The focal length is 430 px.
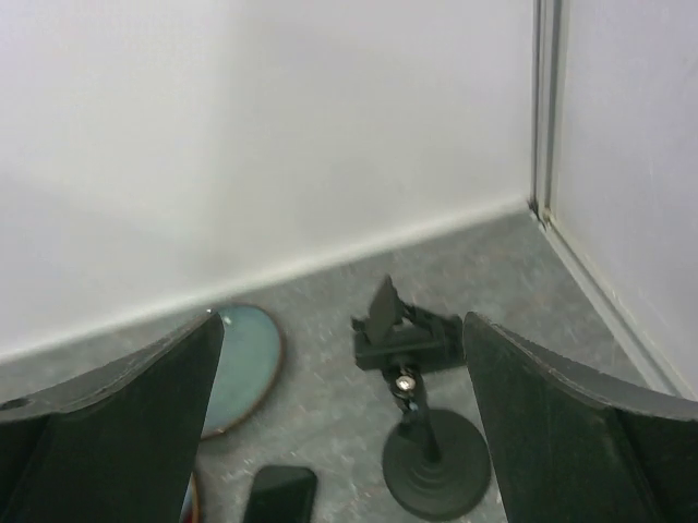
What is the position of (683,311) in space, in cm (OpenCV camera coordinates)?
(33.6, 4.8, 42.1)

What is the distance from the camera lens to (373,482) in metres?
0.454

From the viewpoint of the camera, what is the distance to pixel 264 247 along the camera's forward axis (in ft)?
2.311

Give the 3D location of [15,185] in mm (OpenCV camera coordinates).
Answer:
(-457, -106, 582)

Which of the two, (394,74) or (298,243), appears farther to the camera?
(298,243)

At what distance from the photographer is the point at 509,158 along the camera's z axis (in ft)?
2.111

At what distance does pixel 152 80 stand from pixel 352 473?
20.33 inches

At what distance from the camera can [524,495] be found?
0.326 feet

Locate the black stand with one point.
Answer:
(410,349)

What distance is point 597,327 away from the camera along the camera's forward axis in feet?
1.644

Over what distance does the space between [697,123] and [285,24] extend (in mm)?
416

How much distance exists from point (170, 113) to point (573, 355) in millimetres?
572

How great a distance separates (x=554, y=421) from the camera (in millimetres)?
84

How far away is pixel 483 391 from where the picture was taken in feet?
0.417

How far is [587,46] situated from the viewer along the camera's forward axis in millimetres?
451

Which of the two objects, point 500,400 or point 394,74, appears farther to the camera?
point 394,74

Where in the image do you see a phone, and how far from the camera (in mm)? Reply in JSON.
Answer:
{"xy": [281, 496], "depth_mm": 461}

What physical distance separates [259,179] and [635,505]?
603 millimetres

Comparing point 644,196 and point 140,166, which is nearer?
point 644,196
